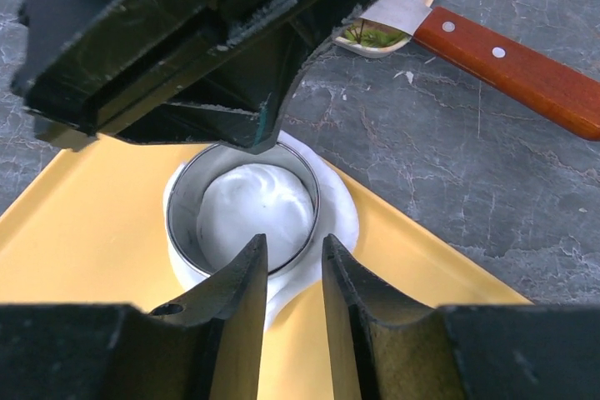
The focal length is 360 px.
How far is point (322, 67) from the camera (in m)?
0.225
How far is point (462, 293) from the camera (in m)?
0.191
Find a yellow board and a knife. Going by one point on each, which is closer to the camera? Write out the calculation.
Yellow board: pixel (70, 249), depth ≈ 20.7 cm
Knife: pixel (592, 110), depth ≈ 17.5 cm
Comparison: 17.5 < 20.7
Answer: knife
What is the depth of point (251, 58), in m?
0.106
